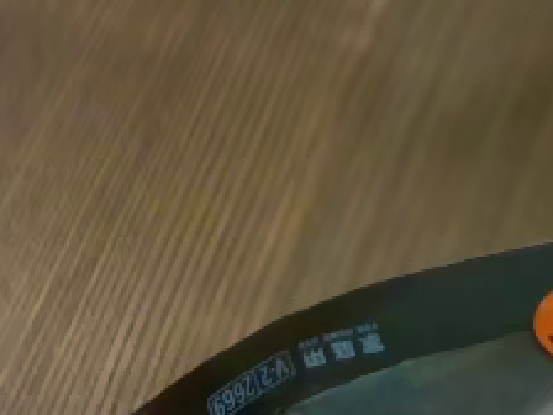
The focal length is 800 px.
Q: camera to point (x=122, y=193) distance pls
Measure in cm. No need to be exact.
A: 23 cm
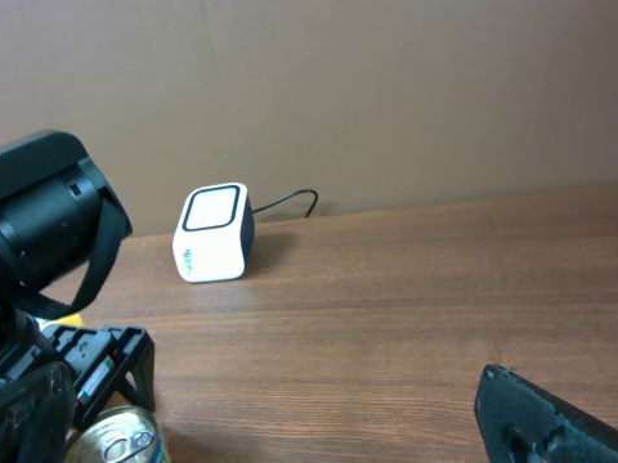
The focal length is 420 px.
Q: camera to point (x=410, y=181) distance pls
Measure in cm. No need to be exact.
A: 62 cm
